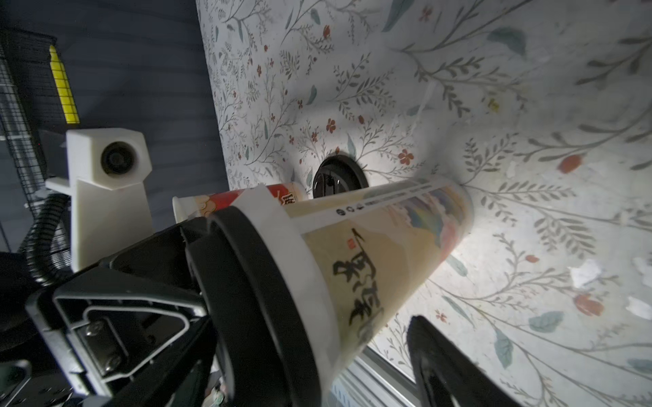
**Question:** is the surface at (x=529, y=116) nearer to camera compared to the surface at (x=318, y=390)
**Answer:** No

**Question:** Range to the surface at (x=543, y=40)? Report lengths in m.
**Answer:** 0.130 m

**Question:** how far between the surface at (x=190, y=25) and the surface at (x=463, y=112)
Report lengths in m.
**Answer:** 0.702 m

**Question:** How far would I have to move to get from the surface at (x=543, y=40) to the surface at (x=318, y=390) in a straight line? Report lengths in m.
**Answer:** 0.200 m

